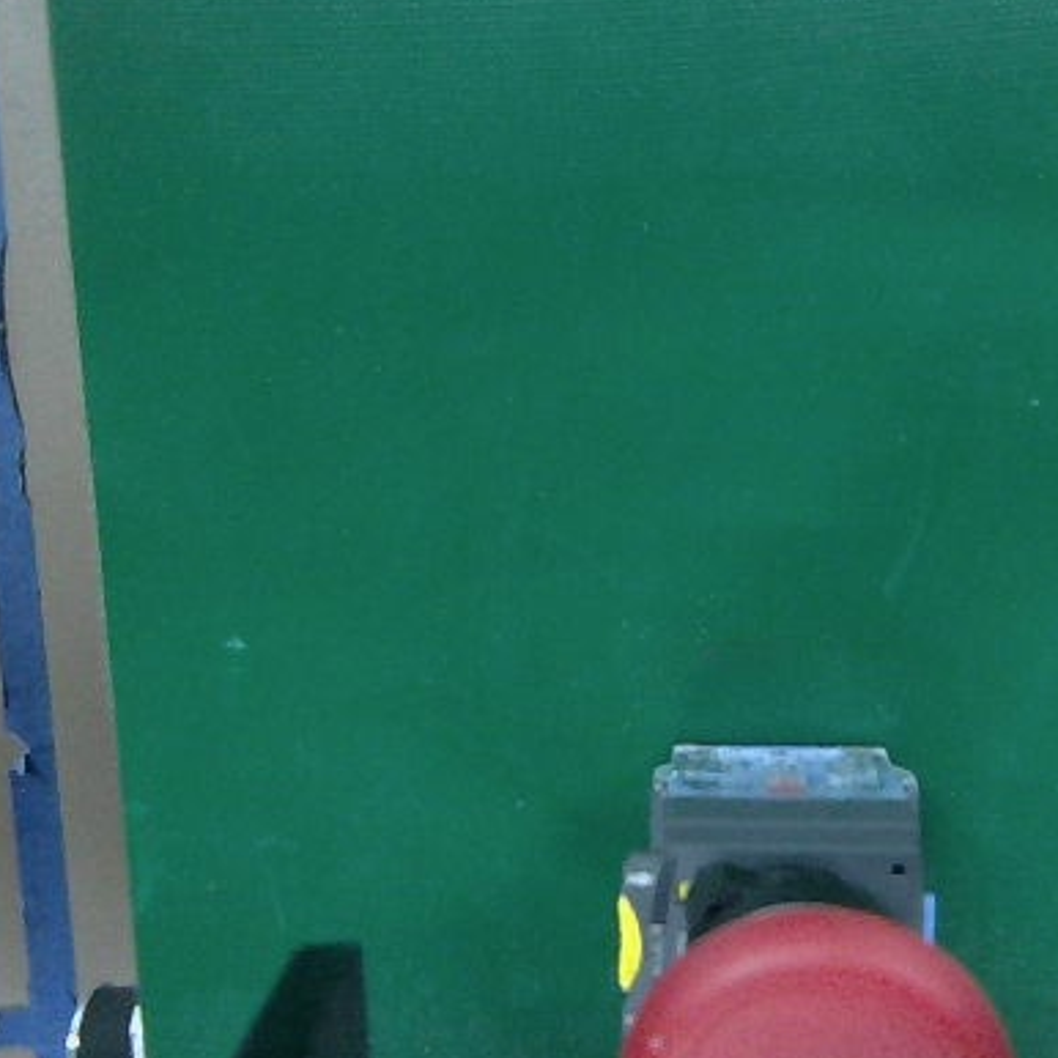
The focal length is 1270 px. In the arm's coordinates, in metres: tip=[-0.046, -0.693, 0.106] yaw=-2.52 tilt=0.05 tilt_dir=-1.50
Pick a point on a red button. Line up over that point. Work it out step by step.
Red button: pixel (812, 1034)
Spot straight below the gripper: (743, 966)
Error right in the image: about 0.006 m
Error up in the image: about 0.002 m
Image right, in the arm's axes = (cos(yaw), sin(yaw)) = (cos(-2.52), sin(-2.52)) = (-0.813, -0.582)
Image up, in the arm's axes = (-sin(yaw), cos(yaw)) = (0.582, -0.813)
Move = error right * image right + error up * image up = 0.006 * (-0.813, -0.582) + 0.002 * (0.582, -0.813) = (-0.004, -0.005) m
New position = tip + move = (-0.046, -0.693) + (-0.004, -0.005) = (-0.050, -0.698) m
Distance to move = sqrt((-0.004)^2 + (-0.005)^2) = 0.006 m
Lined up before the move (within 0.02 m)? 0.006 < 0.02, so yes
